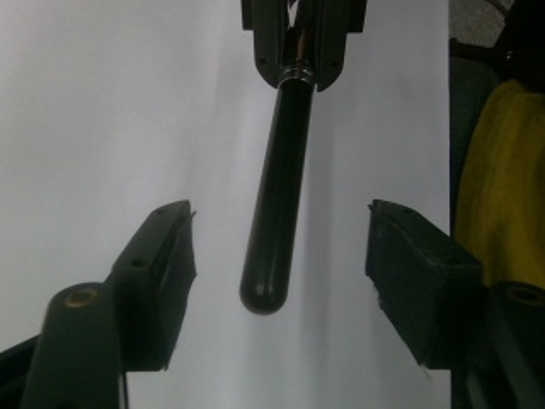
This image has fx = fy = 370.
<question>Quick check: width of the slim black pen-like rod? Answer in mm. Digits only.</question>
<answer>10</answer>
